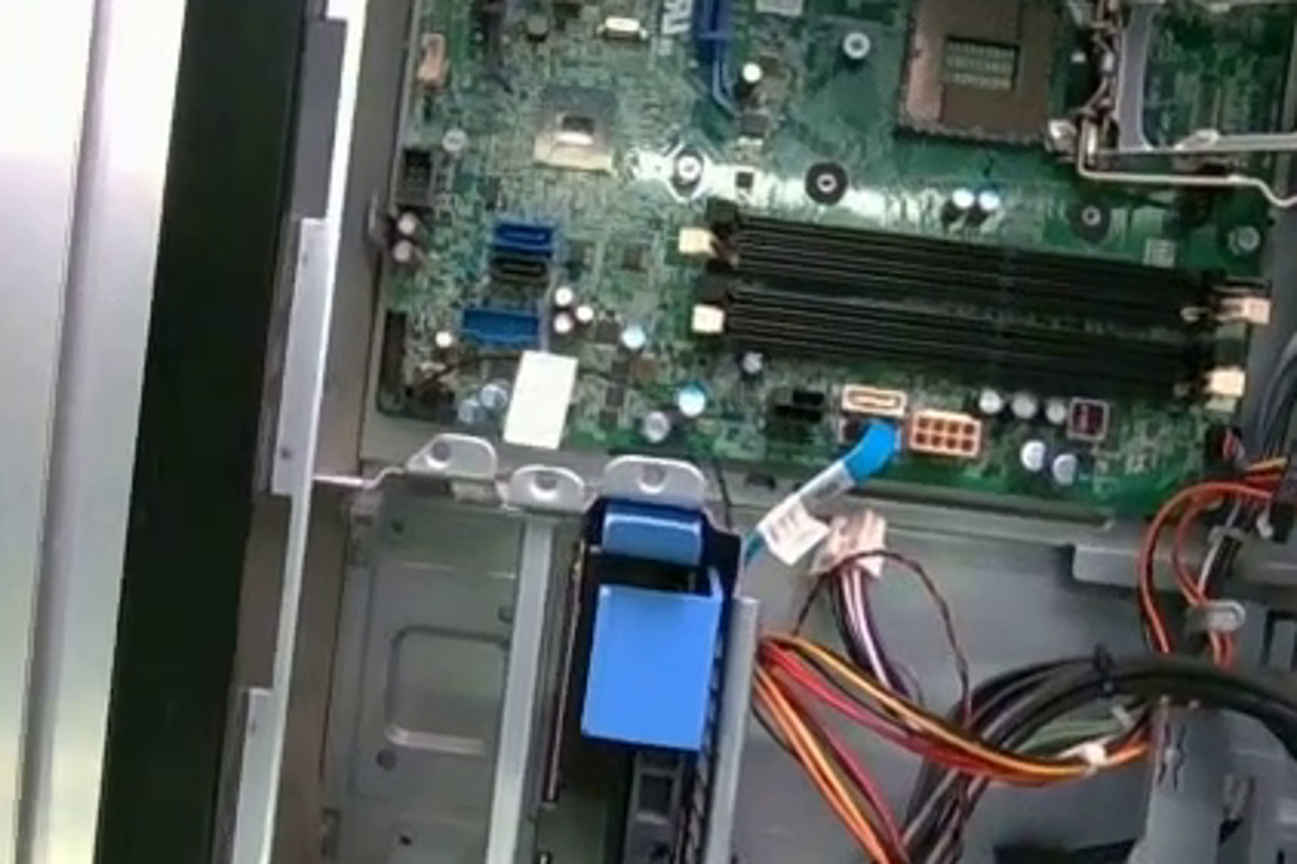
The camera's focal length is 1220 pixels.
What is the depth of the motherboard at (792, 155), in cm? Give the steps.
Actual size ≈ 24.0 cm
Edges: (402, 148), (1281, 166)
Size in the image = √((1281 - 402)² + (166 - 148)²) = 879 px
Depth = focal length · actual size / size in the image = 1220 · 24.0 / 879 = 33.3 cm
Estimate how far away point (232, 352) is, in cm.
19.0
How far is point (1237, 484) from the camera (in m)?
0.316
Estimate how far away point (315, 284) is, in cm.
19.5
